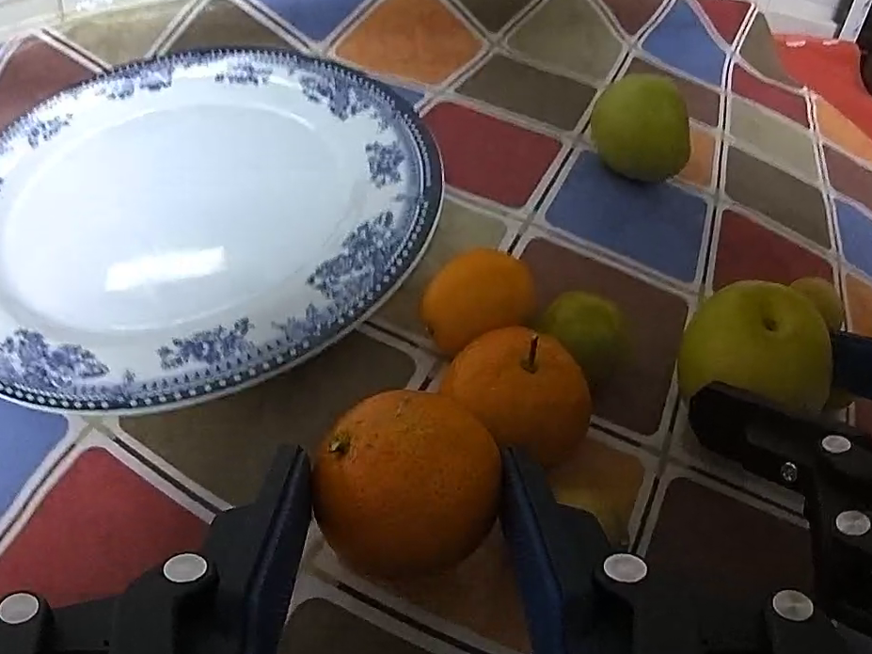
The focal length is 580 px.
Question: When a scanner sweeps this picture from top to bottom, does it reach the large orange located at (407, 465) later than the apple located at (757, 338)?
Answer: yes

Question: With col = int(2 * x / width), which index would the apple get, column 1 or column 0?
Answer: column 1

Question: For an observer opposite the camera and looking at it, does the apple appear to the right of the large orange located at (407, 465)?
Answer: no

